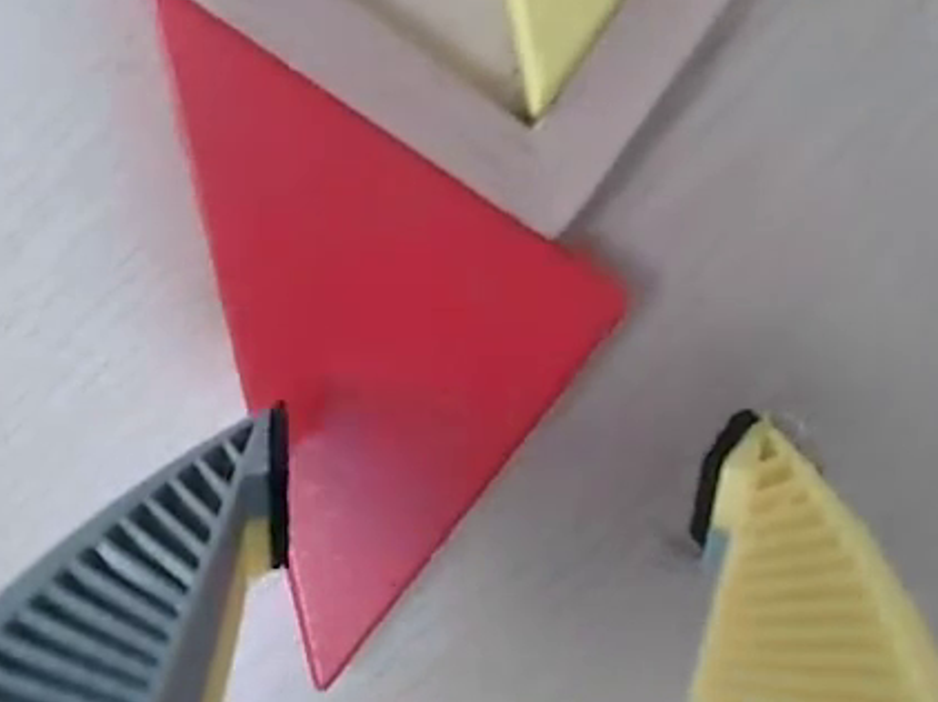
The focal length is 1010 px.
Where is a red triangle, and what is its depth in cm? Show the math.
Position in the image: (361, 303)
Edges: (229, 336), (590, 249)
Size in pixels = √((590 − 229)² + (336 − 249)²) = 371 px
Actual size ≈ 4.7 cm
Distance from the camera = focal length × actual size / size in pixels = 1010 × 4.7 / 371 = 12.8 cm
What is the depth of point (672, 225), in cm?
12.7
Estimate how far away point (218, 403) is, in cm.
13.6
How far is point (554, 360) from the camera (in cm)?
12.8
